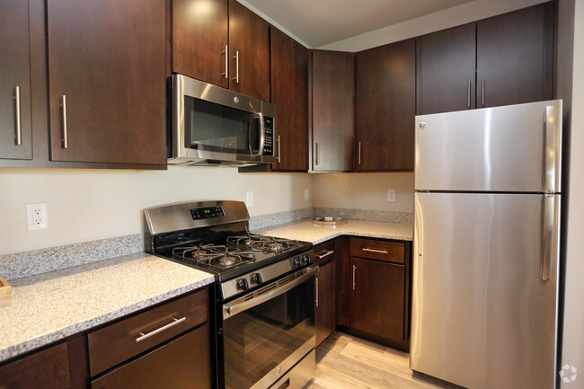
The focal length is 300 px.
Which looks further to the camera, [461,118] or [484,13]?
[484,13]

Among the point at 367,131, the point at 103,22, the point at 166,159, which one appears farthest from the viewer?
the point at 367,131

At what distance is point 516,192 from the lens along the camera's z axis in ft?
5.07

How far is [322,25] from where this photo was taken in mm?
2572

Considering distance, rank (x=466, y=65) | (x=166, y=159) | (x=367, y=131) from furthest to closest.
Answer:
(x=367, y=131), (x=466, y=65), (x=166, y=159)

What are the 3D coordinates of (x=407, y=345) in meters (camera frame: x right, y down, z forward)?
(0.84, 1.10, 2.16)

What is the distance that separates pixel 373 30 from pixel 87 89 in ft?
7.95

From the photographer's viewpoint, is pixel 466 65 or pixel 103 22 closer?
pixel 103 22

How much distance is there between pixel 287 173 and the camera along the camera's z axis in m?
2.72

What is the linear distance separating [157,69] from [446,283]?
1918mm

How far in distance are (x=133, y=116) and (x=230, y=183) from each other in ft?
3.20

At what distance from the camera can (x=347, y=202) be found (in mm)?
2914

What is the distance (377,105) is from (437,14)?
2.92 ft

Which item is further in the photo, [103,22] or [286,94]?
[286,94]

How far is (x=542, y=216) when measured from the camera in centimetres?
149

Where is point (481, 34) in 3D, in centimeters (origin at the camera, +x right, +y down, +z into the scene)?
(127, -107, 199)

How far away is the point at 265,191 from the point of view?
8.21 ft

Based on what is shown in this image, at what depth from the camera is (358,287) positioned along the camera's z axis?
224cm

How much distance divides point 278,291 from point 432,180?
1.10m

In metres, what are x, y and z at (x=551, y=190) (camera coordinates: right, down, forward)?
(1.27, -0.02, 1.46)

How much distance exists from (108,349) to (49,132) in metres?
0.77

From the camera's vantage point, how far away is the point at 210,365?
4.11 feet

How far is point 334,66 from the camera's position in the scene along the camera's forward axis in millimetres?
2449
